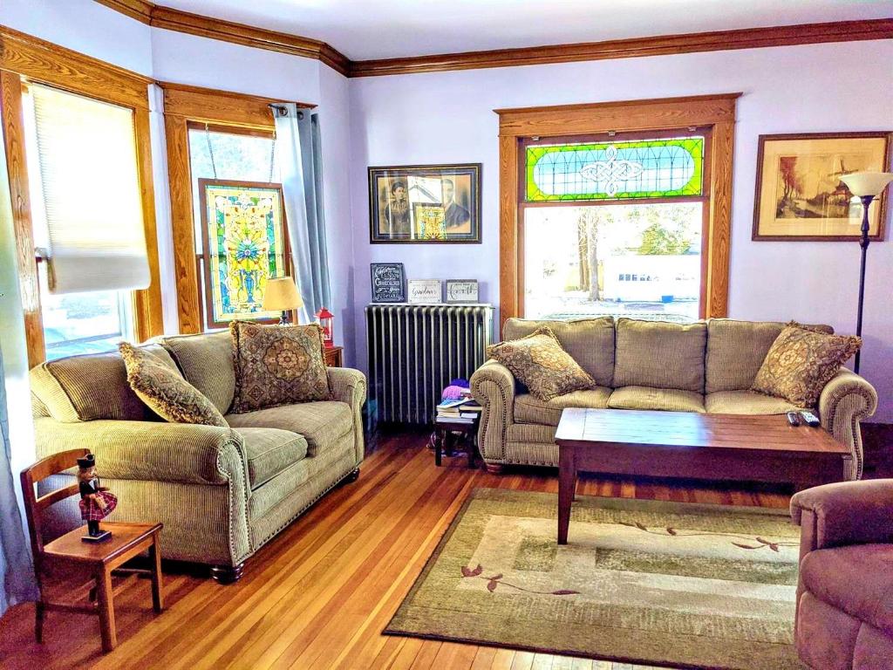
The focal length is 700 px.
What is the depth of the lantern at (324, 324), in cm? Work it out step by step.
Edge pixels: (322, 307), (332, 346)
True size: about 27.3 cm
Apparent size = sqrt((332 - 322)^2 + (346 - 307)^2) = 40 px
Distance from the camera = focal length * true size / apparent size = 700 * 27.3 / 40 = 477.8 cm
